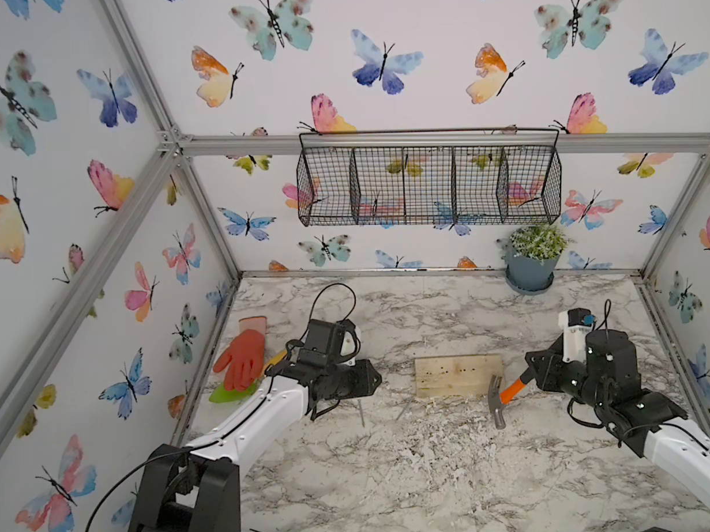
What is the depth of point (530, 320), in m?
1.130
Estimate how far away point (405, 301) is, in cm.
117.3
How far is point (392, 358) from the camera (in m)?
1.057
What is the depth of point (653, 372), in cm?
103.1
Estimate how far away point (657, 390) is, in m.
0.998
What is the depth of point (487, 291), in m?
1.194
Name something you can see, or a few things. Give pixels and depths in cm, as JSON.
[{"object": "potted green plant", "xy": [536, 250], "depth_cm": 109.1}]
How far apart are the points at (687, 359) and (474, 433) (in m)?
0.606
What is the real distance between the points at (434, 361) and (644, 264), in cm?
70.3
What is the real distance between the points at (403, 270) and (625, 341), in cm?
76.6
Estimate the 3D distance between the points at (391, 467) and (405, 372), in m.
0.226
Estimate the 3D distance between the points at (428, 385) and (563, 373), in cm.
33.8
